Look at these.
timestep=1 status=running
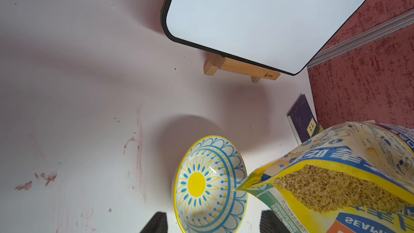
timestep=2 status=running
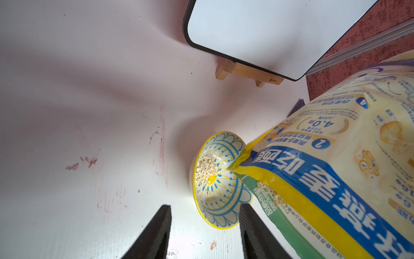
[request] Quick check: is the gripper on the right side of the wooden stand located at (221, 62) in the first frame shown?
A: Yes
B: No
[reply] B
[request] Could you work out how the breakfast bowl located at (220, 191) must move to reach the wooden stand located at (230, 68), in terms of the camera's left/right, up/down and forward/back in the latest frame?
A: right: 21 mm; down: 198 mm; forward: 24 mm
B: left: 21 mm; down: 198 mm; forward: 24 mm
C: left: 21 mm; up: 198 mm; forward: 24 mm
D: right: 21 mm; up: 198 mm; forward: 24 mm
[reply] D
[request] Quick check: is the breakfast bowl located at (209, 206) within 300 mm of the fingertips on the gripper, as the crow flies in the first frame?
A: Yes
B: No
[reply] A
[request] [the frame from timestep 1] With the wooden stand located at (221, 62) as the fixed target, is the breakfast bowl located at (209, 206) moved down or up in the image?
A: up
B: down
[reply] A
